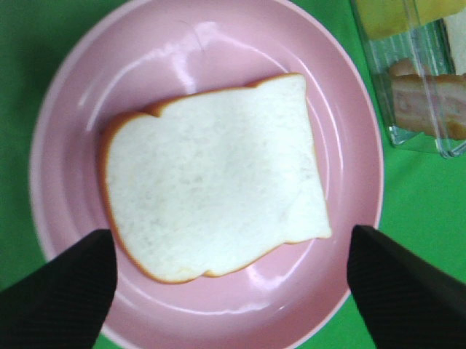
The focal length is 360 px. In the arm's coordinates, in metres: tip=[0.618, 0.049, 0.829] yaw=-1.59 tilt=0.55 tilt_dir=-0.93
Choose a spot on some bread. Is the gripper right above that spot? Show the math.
Bread: pixel (211, 181)
Going straight down, the gripper lands at: (168, 214)
Offset right in the image ≈ 0.023 m
Offset up in the image ≈ 0.016 m
Image right, in the arm's axes = (cos(yaw), sin(yaw)) = (cos(-1.59), sin(-1.59)) = (-0.019, -1.000)
Image up, in the arm's axes = (-sin(yaw), cos(yaw)) = (1.000, -0.019)
Move = offset right × image right + offset up × image up = 0.023 × (-0.019, -1.000) + 0.016 × (1.000, -0.019) = (0.016, -0.023) m
Goal = tip + move = (0.618, 0.049) + (0.016, -0.023) = (0.634, 0.026) m
Distance to move = √(0.016² + (-0.023)²) = 0.028 m
Lined up (within 0.02 m)? 0.028 ≥ 0.02, so no
